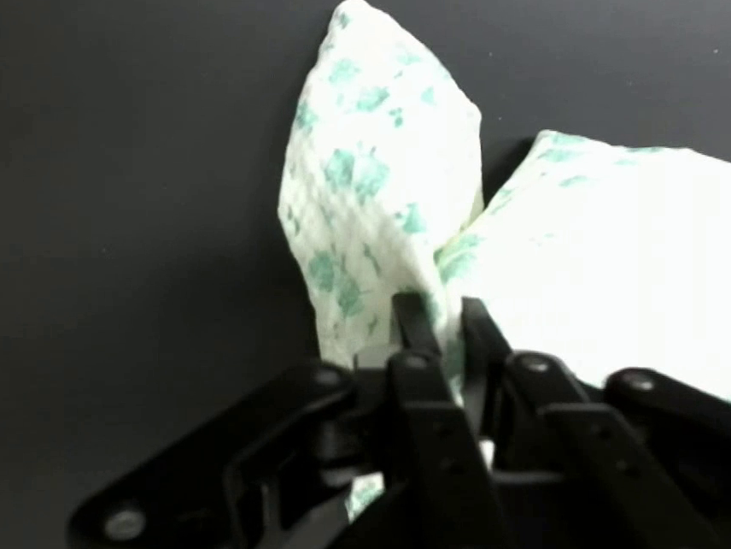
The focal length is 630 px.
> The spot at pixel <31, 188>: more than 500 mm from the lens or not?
No.
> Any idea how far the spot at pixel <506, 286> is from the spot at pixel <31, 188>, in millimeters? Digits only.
191
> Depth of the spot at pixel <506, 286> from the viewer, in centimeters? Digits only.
18.8
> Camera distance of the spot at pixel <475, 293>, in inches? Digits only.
7.1
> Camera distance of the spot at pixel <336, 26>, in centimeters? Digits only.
22.5
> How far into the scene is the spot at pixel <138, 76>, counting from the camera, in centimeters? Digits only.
23.6
